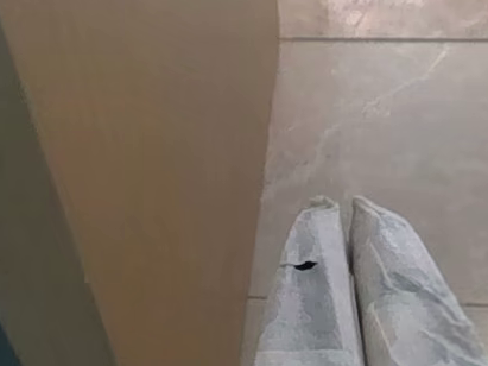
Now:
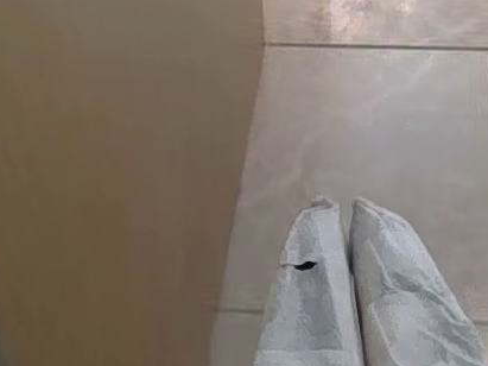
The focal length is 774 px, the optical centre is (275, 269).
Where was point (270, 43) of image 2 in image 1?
[285, 38]
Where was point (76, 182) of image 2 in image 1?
[150, 158]
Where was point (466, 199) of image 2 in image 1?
[486, 186]
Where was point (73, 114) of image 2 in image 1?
[147, 92]
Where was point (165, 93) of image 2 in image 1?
[210, 79]
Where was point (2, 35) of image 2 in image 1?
[100, 9]
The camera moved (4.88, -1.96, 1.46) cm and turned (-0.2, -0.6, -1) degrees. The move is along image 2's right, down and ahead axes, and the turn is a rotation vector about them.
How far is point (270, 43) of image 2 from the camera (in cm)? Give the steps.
Match in image 1: (285, 38)
Lens distortion: small
Corrected for the turn = (285, 38) rotated by (0.2, 0.6, 1) degrees = (297, 35)
Disparity in x = 297 - 270 = 27 px
Pixels from centre = 297 - 275 = 22 px
Depth = (focal length * move right - pixels from centre * move ahead) / disparity = (774 * 4.88 - 22 * 1.46) / 27 = (3777.12 - 32.12) / 27 = 3745 / 27 = 138.7 cm
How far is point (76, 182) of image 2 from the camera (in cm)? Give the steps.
Match in image 1: (150, 158)
Lens distortion: small
Corrected for the turn = (150, 158) rotated by (0.2, 0.6, 1) degrees = (160, 153)
Disparity in x = 160 - 76 = 84 px
Pixels from centre = 160 - 275 = -115 px
Depth = (focal length * move right - pixels from centre * move ahead) / disparity = (774 * 4.88 - (-115) * 1.46) / 84 = (3777.12 - (-167.9)) / 84 = 3945.02 / 84 = 47.0 cm
